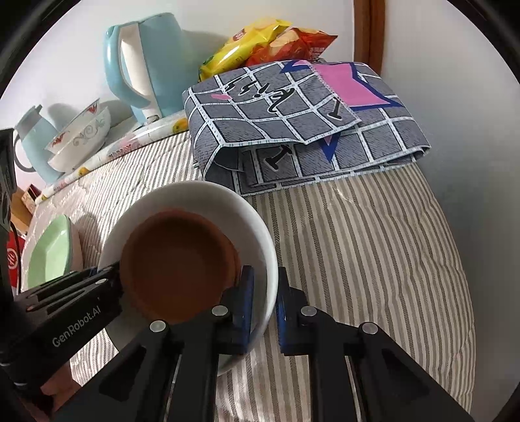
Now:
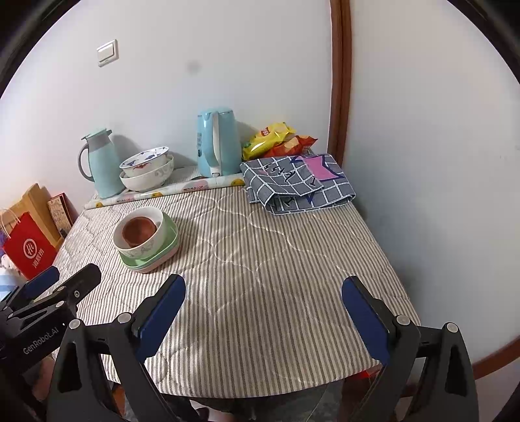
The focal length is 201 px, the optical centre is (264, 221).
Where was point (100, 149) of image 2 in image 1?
[30, 133]
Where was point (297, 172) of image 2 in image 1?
[298, 90]
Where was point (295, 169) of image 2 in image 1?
[293, 85]
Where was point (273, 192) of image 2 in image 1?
[220, 142]
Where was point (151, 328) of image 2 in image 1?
on the gripper
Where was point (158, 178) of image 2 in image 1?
[81, 147]
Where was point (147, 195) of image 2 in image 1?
[75, 175]
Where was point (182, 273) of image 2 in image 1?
hidden
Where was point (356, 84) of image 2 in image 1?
out of view
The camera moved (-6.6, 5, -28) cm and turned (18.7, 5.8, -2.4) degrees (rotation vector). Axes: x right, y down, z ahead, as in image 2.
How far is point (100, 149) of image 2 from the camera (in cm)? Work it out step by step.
Same point in image 1: (30, 133)
Lens distortion: too large to triangulate
Estimated depth: about 46.5 cm
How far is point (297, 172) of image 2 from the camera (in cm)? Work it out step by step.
Same point in image 1: (298, 90)
Lens distortion: too large to triangulate
Estimated depth: about 51.7 cm
